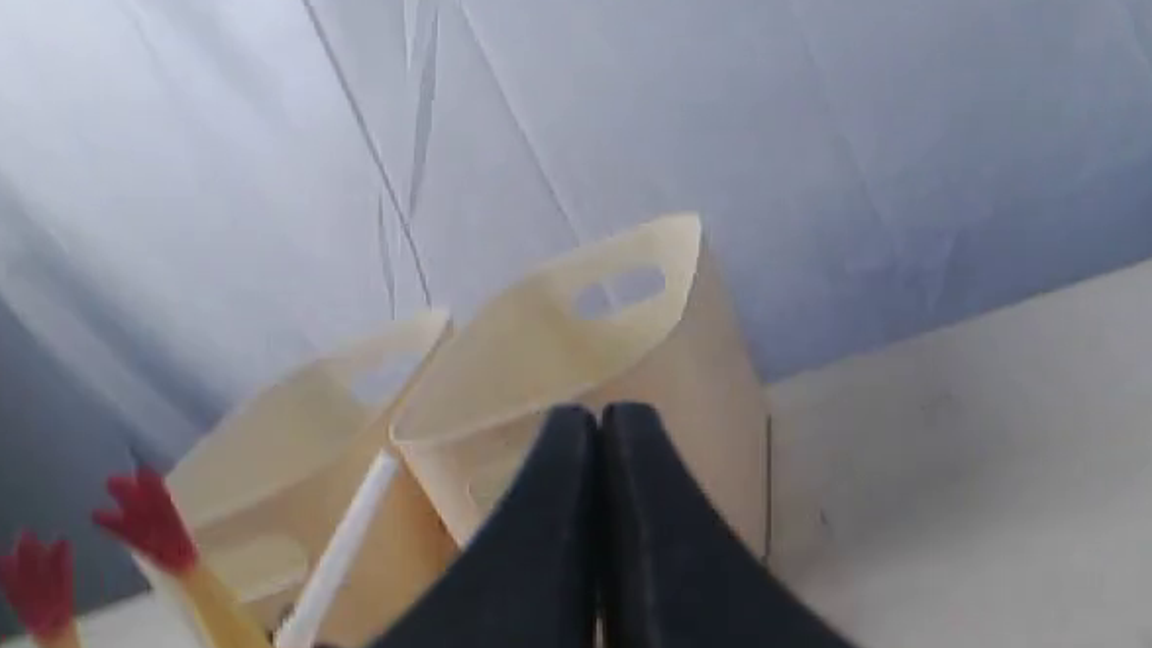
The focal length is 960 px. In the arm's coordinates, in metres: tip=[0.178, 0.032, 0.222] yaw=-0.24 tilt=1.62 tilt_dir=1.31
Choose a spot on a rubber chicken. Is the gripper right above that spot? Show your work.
Rubber chicken: at (34, 576)
Spot straight below the gripper: below the picture
Error right in the picture: about -0.255 m
Error up in the picture: about 0.200 m
Picture right, in the arm's axes = (cos(yaw), sin(yaw)) = (cos(-0.24), sin(-0.24)) = (0.971, -0.238)
Picture up, in the arm's axes = (-sin(yaw), cos(yaw)) = (0.238, 0.971)
Move = error right * picture right + error up * picture up = -0.255 * (0.971, -0.238) + 0.200 * (0.238, 0.971) = (-0.200, 0.255) m
Target = tip + move = (0.178, 0.032) + (-0.200, 0.255) = (-0.022, 0.287) m
Length of the move = sqrt((-0.200)^2 + 0.255^2) = 0.324 m
Lined up (within 0.02 m)? 0.324 >= 0.02, so no
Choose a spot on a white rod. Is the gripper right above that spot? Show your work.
White rod: at (299, 631)
Spot straight below the gripper: below the picture
Error right in the picture: about -0.220 m
Error up in the picture: about 0.264 m
Picture right, in the arm's axes = (cos(yaw), sin(yaw)) = (cos(-0.24), sin(-0.24)) = (0.971, -0.238)
Picture up, in the arm's axes = (-sin(yaw), cos(yaw)) = (0.238, 0.971)
Move = error right * picture right + error up * picture up = -0.220 * (0.971, -0.238) + 0.264 * (0.238, 0.971) = (-0.151, 0.309) m
Target = tip + move = (0.178, 0.032) + (-0.151, 0.309) = (0.027, 0.341) m
Length of the move = sqrt((-0.151)^2 + 0.309^2) = 0.344 m
Lined up (within 0.02 m)? 0.344 >= 0.02, so no
